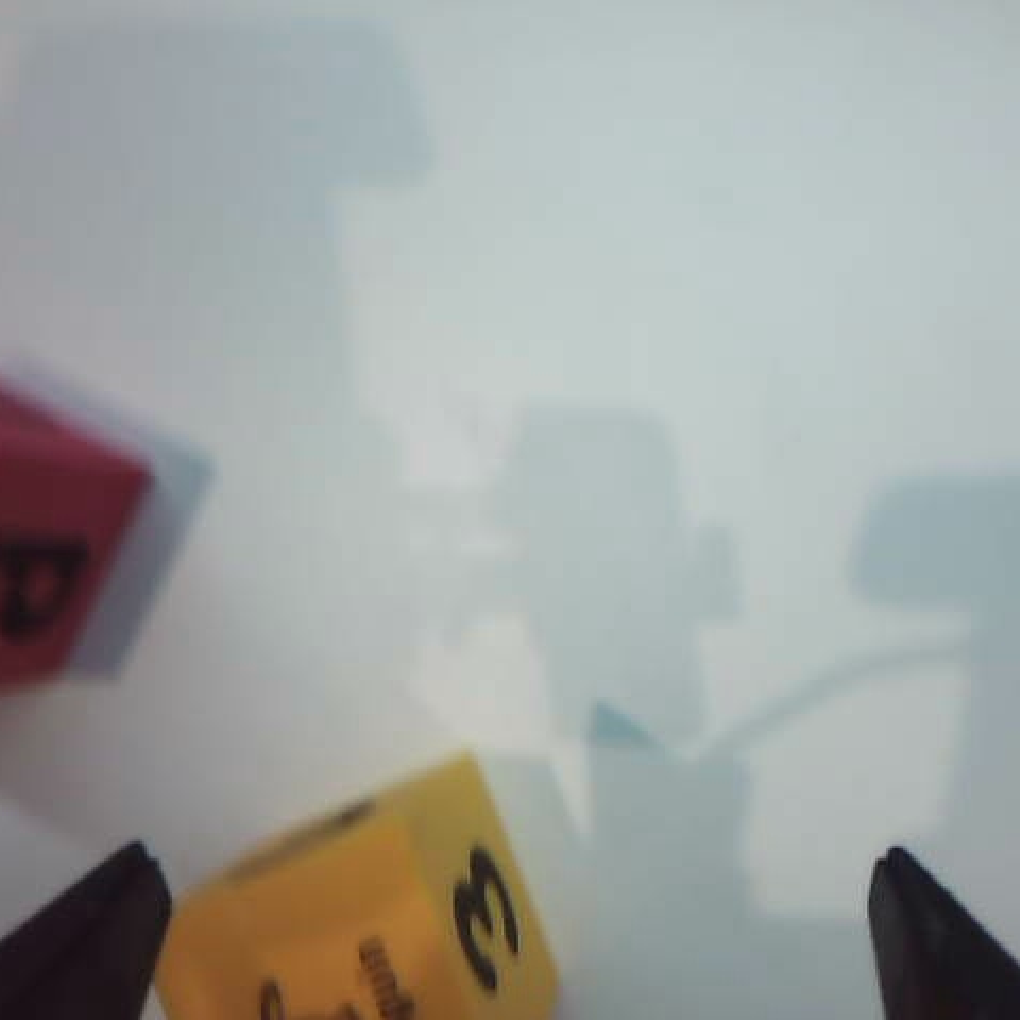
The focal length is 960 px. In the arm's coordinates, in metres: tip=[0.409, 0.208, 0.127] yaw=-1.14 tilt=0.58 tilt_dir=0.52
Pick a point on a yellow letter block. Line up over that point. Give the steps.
Yellow letter block: pixel (387, 912)
Where the gripper would land: (598, 711)
Gap right in the image ≈ -0.027 m
Gap up in the image ≈ -0.024 m
Image right, in the arm's axes = (cos(yaw), sin(yaw)) = (cos(-1.14), sin(-1.14)) = (0.418, -0.909)
Image up, in the arm's axes = (-sin(yaw), cos(yaw)) = (0.909, 0.418)
Move = gap right × image right + gap up × image up = -0.027 × (0.418, -0.909) + (-0.024) × (0.909, 0.418) = (-0.033, 0.015) m
Target = tip + move = (0.409, 0.208) + (-0.033, 0.015) = (0.376, 0.223) m
Distance to move = √((-0.033)² + 0.015²) = 0.036 m
Lined up to begin with (within 0.02 m)? 0.036 ≥ 0.02, so no
